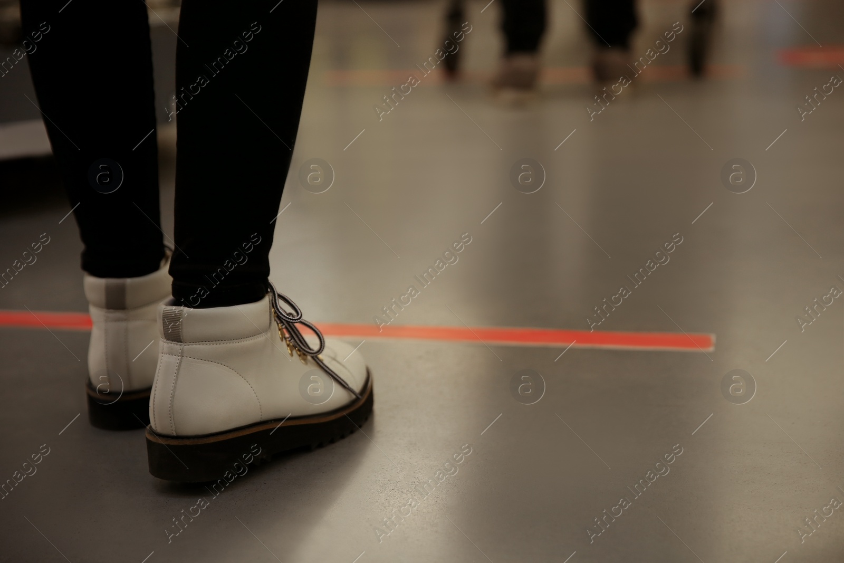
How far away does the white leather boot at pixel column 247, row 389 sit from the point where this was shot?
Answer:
Maybe 111.7 cm.
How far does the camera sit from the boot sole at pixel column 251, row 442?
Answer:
I'd estimate 113.5 cm.
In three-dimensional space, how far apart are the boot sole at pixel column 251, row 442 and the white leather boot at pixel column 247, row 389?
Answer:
Somewhere around 5.5 cm.
